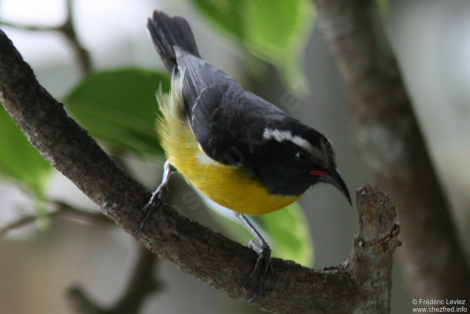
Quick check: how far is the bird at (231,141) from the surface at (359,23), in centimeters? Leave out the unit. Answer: 9.2
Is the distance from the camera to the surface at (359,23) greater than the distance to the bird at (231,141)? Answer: Yes.
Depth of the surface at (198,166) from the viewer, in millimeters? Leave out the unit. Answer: 232
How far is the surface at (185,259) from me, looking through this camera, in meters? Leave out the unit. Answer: 0.203
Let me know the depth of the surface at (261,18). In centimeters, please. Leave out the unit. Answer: 25.9
